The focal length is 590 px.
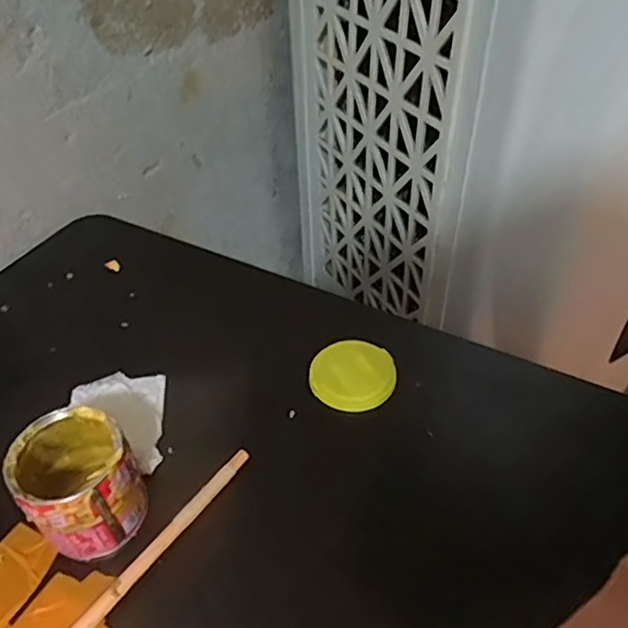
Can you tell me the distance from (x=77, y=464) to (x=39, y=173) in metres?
0.339

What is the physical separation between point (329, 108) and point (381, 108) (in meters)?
0.111

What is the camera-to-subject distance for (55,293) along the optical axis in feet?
1.768

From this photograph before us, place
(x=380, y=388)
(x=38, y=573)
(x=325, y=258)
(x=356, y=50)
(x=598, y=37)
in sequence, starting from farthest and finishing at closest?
(x=325, y=258), (x=356, y=50), (x=598, y=37), (x=380, y=388), (x=38, y=573)

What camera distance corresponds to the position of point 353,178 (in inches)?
30.35

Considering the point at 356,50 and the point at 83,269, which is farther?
the point at 356,50

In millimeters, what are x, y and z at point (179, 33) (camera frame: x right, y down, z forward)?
(-159, -331, 697)

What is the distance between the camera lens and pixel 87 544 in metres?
0.344

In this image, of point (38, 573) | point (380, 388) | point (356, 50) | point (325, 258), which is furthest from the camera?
point (325, 258)

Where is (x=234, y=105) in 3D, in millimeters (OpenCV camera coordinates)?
(-112, -295, 832)

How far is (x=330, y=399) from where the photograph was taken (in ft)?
1.445

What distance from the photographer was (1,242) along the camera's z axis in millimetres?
580

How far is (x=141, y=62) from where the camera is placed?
666 mm

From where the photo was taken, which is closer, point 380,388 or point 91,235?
point 380,388

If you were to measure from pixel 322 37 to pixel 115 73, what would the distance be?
0.797 feet

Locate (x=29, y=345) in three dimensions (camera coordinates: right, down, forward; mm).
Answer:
(-239, 26, 495)

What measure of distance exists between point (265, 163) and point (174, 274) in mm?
466

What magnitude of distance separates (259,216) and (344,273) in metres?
0.180

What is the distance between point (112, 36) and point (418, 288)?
0.449 m

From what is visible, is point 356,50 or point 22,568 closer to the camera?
point 22,568

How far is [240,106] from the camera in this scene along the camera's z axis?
33.35 inches

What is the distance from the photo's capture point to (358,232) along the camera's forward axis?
2.711 feet

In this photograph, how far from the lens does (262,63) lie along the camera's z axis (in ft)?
2.793
